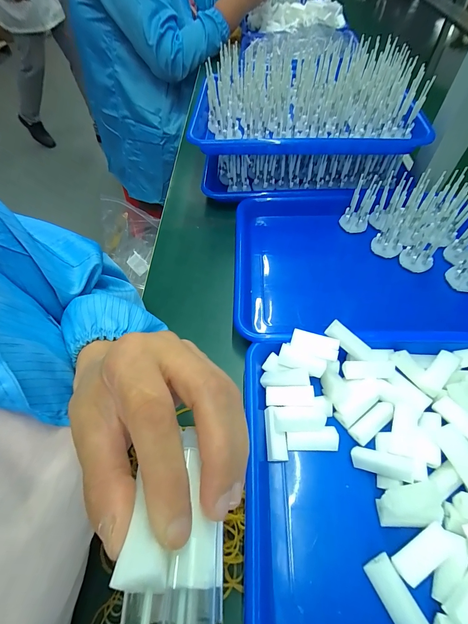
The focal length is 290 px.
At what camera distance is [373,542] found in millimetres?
231

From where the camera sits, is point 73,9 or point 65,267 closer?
point 65,267

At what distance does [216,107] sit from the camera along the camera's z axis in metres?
0.429

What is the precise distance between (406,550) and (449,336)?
19.6 centimetres

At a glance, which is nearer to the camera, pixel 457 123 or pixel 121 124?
pixel 457 123

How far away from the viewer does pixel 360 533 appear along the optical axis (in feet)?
0.770

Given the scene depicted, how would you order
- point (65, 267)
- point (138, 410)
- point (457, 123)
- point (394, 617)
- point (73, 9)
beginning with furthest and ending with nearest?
point (73, 9)
point (457, 123)
point (65, 267)
point (394, 617)
point (138, 410)

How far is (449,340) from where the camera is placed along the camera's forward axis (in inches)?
11.77

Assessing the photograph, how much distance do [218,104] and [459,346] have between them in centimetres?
44.4

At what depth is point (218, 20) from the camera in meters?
0.811

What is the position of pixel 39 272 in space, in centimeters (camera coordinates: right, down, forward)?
(-16.3, -3.3, 24.1)

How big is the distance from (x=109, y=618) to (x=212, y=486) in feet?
0.695

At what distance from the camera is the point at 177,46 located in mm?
802

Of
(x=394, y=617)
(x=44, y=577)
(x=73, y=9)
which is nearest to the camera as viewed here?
(x=44, y=577)

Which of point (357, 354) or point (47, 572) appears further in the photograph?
point (357, 354)

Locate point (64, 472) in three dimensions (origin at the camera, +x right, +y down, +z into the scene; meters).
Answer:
(-0.108, 0.102, 0.186)

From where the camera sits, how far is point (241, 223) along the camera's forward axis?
1.497ft

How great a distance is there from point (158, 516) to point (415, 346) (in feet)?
0.978

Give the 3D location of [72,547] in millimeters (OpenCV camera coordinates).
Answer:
(-103, 150, 187)

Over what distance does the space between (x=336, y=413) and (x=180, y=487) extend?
0.217 meters

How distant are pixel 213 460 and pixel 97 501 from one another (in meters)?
0.047

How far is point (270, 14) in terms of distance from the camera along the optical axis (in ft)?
3.174

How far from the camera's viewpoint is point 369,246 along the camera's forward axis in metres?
0.408
